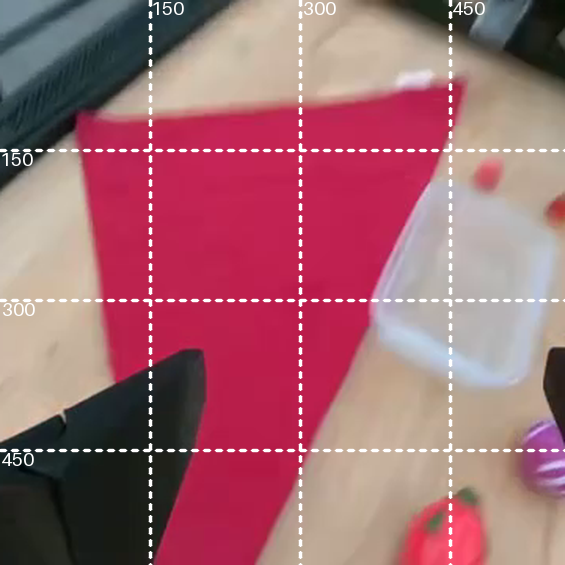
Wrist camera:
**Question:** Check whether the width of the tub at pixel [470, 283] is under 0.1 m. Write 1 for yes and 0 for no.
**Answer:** 0

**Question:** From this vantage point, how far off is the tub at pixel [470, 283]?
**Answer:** Around 0.458 m.

